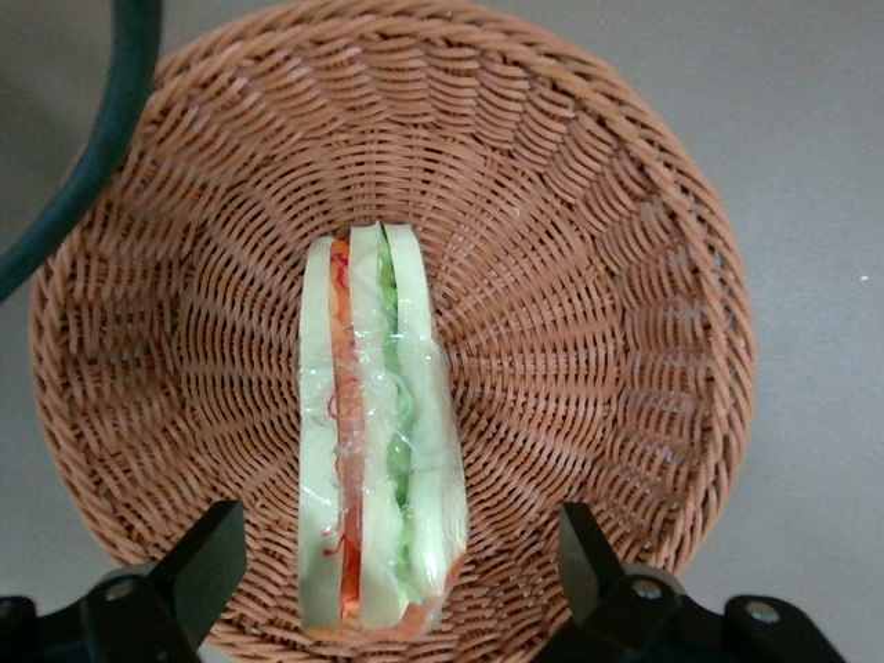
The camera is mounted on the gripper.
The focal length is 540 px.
- the sandwich distance from fingertips: 2.5cm
